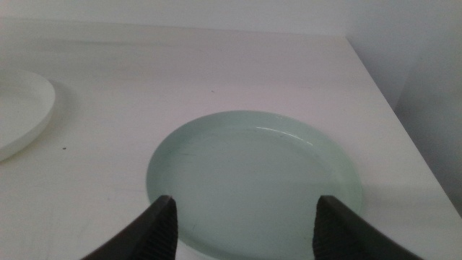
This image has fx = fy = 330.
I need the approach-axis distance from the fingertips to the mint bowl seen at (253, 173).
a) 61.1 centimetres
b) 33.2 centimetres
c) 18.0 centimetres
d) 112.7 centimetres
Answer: c
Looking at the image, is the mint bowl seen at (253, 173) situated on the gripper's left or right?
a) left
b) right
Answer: b
